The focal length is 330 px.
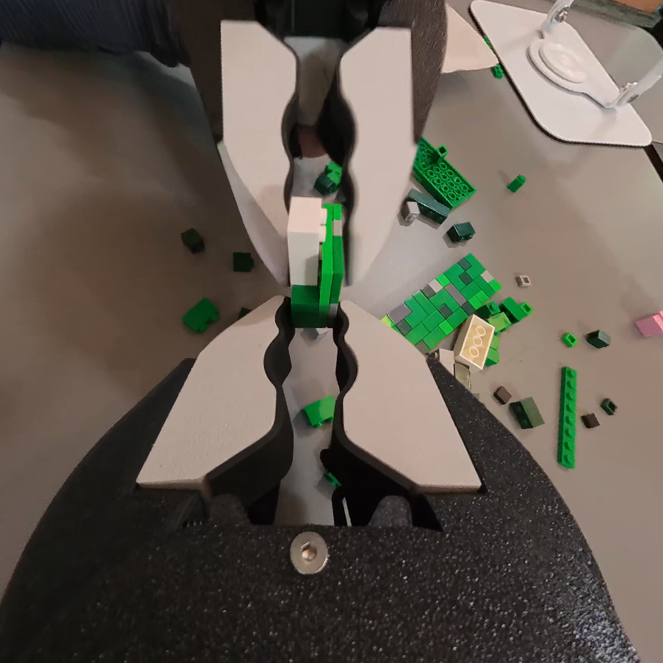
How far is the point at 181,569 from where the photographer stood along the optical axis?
4.6 cm

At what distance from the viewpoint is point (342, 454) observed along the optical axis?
0.235 ft

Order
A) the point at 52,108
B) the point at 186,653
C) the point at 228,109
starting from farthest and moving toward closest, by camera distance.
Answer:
the point at 52,108, the point at 228,109, the point at 186,653

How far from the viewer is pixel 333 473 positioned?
7.9 cm

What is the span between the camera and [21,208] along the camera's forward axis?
0.16 metres

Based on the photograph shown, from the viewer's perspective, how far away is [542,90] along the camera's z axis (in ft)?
1.17

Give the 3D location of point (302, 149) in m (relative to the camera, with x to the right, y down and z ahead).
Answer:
(-0.017, -0.100, 0.176)

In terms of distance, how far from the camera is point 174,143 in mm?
203

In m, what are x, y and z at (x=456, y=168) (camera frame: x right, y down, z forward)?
(0.102, -0.135, 0.274)

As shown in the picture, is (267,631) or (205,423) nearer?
(267,631)

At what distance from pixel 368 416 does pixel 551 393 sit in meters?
0.19

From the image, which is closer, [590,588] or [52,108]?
[590,588]

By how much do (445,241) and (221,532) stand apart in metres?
0.23

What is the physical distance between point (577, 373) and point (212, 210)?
0.26 m

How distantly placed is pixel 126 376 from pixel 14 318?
0.06m

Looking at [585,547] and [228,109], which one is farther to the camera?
[228,109]

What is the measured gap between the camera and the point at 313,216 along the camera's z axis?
10.0cm

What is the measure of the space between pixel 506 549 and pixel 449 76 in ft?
1.32

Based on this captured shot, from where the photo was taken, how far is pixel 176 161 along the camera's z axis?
0.650 ft

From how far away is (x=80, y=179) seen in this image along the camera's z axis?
0.576 feet

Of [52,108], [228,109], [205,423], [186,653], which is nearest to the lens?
[186,653]

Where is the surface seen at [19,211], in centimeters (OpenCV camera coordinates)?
(-16.4, -6.3, 16.0)

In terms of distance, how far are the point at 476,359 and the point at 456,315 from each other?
30 millimetres
